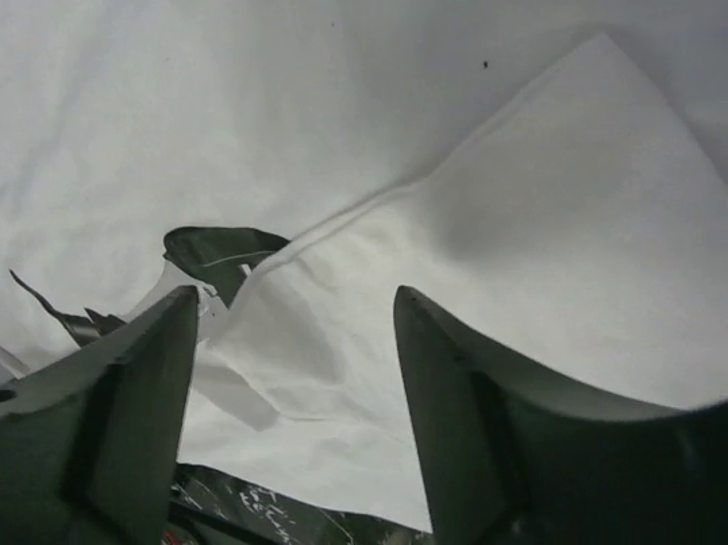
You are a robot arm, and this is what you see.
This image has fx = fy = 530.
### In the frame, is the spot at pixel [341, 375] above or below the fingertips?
In the frame, the spot at pixel [341, 375] is below the fingertips.

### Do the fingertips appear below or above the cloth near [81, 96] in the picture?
The fingertips appear below the cloth near [81, 96] in the picture.

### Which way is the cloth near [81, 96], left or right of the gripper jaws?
Left!

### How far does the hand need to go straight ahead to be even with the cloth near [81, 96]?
About 8.6 centimeters, forward only.

